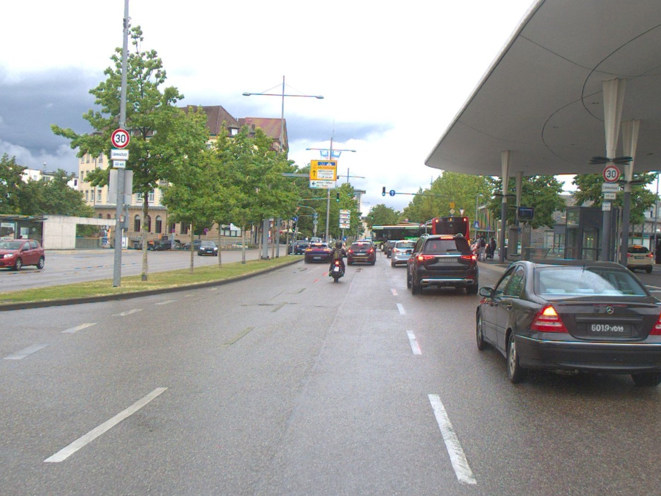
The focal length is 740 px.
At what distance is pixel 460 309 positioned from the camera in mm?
18037

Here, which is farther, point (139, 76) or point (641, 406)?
point (139, 76)

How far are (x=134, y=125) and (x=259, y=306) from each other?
9.88m

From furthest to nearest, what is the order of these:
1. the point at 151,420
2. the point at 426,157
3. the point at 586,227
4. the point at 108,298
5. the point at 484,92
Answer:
the point at 426,157 > the point at 586,227 > the point at 484,92 > the point at 108,298 > the point at 151,420

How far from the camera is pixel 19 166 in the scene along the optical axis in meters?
75.5

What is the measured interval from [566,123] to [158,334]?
29.3 meters

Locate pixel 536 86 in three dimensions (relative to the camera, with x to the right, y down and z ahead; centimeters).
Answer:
(823, -614, 2975)

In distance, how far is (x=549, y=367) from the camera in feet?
25.2

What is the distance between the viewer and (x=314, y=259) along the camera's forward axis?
5066 centimetres

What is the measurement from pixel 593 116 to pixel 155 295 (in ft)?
74.5

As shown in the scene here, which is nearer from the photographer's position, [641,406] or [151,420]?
[151,420]

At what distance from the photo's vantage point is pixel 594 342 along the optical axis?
24.4 feet

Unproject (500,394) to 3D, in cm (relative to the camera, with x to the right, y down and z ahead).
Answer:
(185, 152, 810)

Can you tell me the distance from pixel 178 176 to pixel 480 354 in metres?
16.4

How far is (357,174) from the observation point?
173 feet

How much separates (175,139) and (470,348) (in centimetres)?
1602

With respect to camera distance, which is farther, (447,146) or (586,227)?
(447,146)

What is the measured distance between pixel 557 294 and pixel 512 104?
2754cm

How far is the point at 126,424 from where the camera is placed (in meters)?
6.58

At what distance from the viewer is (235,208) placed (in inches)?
1509

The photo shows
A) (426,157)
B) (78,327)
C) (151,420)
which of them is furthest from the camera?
(426,157)

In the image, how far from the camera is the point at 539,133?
4046 cm

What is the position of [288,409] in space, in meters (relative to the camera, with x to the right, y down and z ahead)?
(-0.41, 1.51, 7.32)
